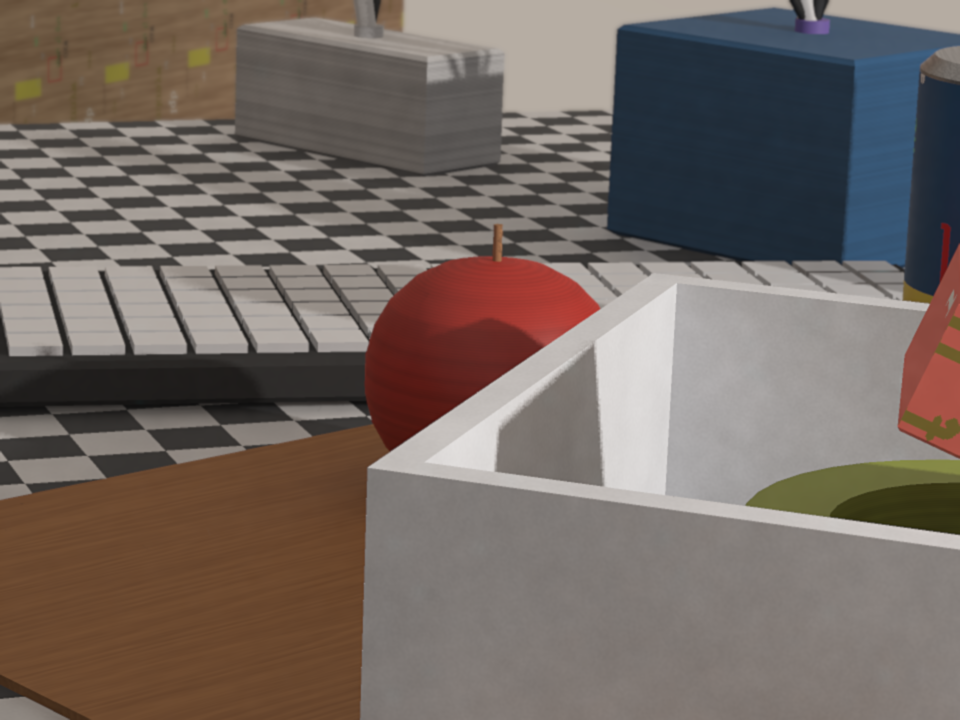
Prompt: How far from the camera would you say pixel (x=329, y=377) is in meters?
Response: Roughly 0.909 meters.

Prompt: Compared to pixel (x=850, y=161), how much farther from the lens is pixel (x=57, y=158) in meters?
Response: Roughly 0.201 meters.

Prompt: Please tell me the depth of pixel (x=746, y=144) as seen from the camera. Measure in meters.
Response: Roughly 1.136 meters.

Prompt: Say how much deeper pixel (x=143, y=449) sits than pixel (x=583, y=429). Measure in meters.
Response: Roughly 0.176 meters.

